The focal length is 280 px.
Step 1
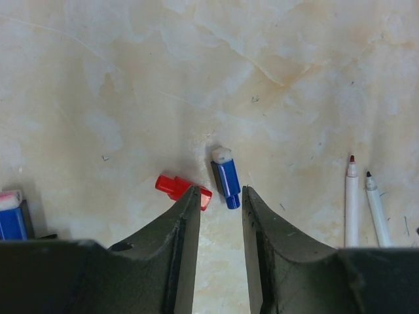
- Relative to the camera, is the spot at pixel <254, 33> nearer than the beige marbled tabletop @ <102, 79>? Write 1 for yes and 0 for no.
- 0
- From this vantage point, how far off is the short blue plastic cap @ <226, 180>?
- ~17.8cm
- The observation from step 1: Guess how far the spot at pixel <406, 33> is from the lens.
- ~22.7cm
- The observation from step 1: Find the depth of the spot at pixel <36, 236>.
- ~15.7cm
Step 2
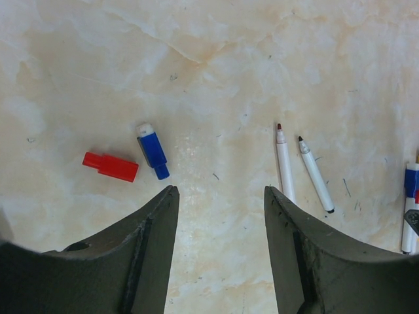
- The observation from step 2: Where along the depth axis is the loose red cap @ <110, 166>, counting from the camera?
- ~18.8cm
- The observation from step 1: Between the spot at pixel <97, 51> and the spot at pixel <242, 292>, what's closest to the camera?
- the spot at pixel <97, 51>
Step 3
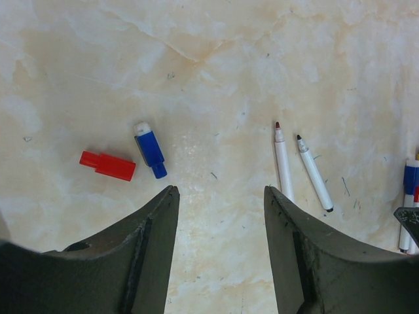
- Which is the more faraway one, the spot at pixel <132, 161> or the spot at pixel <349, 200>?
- the spot at pixel <349, 200>
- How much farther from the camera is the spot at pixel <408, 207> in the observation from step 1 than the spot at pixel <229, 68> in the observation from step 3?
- 3.9cm
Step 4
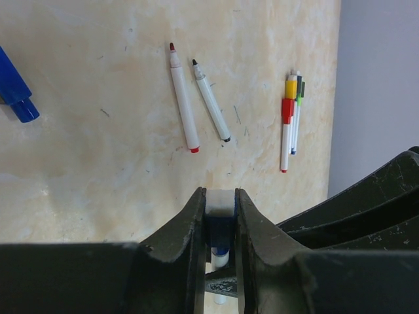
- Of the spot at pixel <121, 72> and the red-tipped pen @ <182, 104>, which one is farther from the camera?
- the red-tipped pen @ <182, 104>
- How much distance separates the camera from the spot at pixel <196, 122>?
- ~24.7cm
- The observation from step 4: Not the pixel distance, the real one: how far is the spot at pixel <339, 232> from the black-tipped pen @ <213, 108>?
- ~15.4cm
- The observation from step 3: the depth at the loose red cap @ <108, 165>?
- ~18.7cm
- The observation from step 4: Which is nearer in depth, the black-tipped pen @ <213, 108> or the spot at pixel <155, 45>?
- the spot at pixel <155, 45>
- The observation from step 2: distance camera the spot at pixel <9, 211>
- ~17.7cm
